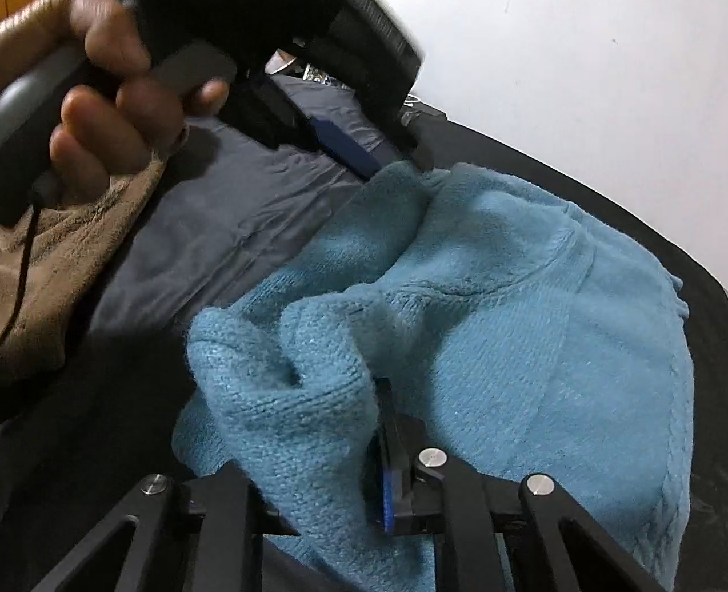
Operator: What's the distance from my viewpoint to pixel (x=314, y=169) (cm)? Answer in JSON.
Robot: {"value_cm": 28.0}
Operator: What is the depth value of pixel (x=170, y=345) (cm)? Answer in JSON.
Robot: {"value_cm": 16.7}
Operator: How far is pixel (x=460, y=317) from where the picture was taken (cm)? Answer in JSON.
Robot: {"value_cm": 14.2}
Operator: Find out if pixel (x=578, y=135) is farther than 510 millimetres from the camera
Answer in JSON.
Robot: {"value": true}
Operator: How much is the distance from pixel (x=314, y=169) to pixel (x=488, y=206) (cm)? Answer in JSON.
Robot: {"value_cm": 15.6}
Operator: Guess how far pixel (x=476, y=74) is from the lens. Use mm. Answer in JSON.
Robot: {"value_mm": 771}
